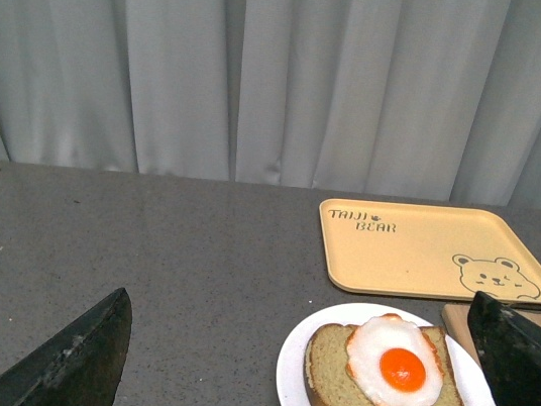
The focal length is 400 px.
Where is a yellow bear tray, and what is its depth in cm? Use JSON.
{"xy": [392, 248], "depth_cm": 60.7}
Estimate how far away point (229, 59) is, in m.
0.652
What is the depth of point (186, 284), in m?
0.513
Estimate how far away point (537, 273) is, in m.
0.573
